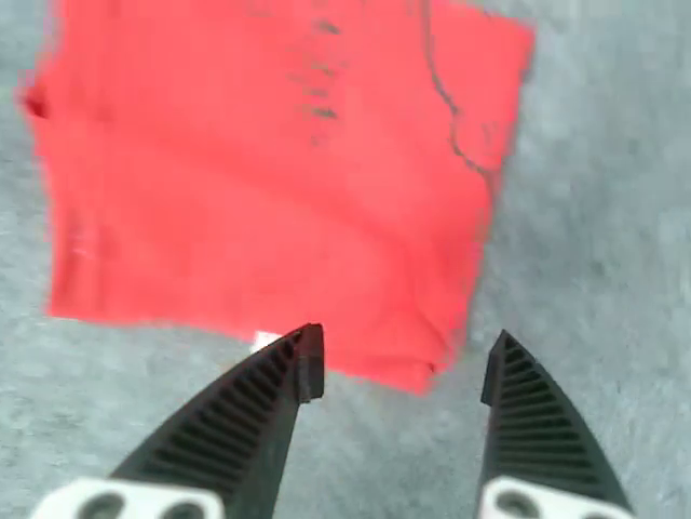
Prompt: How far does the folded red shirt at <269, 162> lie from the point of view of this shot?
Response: 19.9 centimeters

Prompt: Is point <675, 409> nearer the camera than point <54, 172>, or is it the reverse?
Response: point <54, 172>

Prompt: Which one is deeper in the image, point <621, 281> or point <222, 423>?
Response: point <621, 281>

